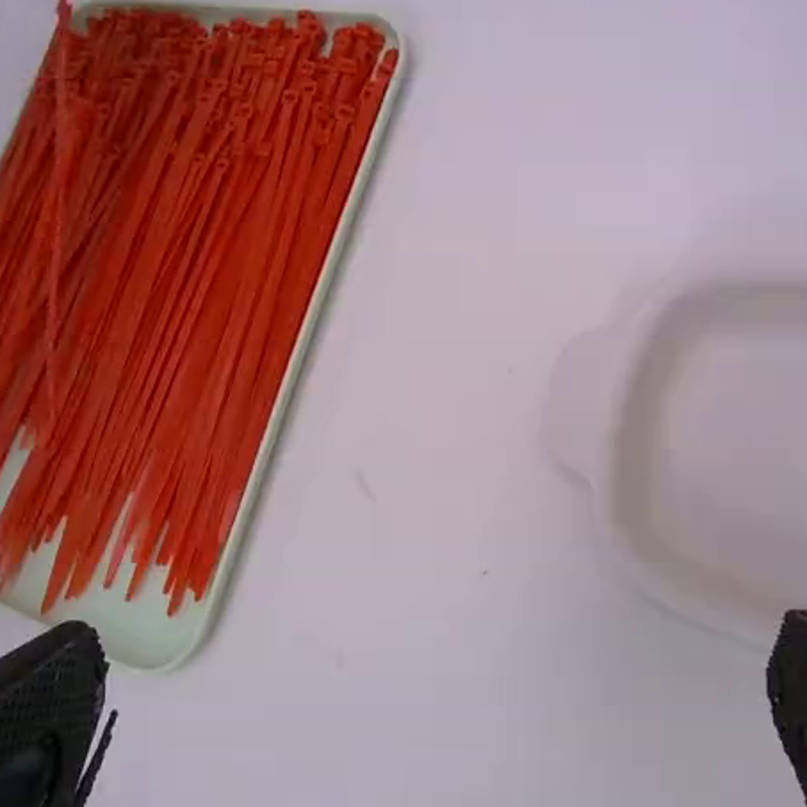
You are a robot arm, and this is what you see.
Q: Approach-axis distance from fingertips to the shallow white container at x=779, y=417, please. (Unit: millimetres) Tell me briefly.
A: Approx. 192 mm.
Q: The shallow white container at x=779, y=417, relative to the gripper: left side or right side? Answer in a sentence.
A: That's right.
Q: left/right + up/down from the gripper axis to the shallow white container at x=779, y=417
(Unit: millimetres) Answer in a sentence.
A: Move 144 mm to the right and 62 mm down.
